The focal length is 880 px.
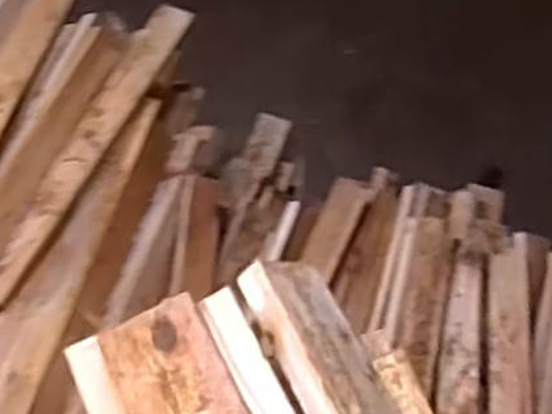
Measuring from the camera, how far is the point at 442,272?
1301 mm

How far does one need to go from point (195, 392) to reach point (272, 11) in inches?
79.71

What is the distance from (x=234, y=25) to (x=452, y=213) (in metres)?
1.172

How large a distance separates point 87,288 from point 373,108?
1.291 meters

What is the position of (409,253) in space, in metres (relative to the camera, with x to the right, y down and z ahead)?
(0.198, 0.068, 1.325)

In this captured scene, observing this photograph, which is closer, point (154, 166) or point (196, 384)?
point (196, 384)

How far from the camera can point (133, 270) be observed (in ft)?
3.969

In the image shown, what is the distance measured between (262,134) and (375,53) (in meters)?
0.917

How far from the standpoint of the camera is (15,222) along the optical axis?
1.171m

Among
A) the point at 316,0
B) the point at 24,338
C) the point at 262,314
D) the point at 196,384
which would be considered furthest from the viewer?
the point at 316,0

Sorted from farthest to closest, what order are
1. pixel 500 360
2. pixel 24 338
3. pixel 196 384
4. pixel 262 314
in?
pixel 500 360
pixel 24 338
pixel 262 314
pixel 196 384

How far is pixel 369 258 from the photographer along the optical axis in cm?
136.2

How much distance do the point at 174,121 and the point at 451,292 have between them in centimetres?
48.8

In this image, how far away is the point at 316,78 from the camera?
2.353 meters

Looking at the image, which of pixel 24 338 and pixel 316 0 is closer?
pixel 24 338

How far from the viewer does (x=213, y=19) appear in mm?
2412

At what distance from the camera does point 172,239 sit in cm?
125.4

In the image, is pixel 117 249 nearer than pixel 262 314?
No

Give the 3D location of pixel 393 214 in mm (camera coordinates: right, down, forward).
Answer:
(186, 12, 1407)

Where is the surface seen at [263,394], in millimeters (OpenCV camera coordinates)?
(-6, 89, 424)

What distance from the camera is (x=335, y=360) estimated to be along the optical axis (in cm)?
46.0

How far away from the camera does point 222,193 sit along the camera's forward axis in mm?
1324

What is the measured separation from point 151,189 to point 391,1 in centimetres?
122.2
